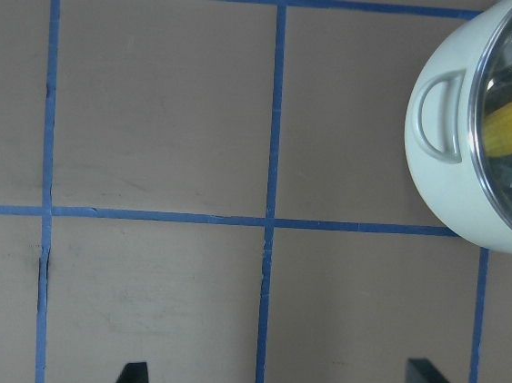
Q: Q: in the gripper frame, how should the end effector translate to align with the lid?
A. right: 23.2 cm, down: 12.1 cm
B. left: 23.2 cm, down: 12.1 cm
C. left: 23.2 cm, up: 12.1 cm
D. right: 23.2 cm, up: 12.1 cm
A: D.
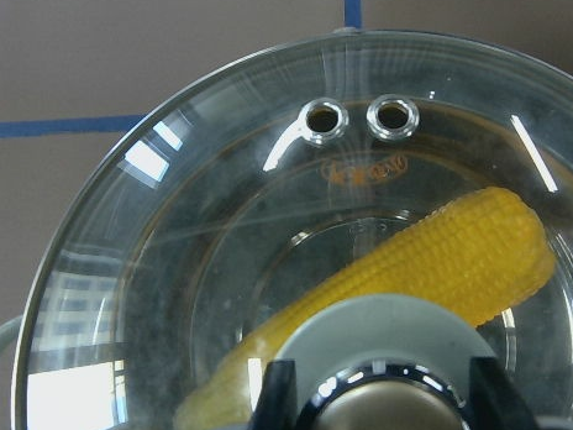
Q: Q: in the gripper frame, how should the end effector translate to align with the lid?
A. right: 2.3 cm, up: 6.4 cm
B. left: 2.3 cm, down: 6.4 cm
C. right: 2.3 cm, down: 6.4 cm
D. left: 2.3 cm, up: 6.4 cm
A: D.
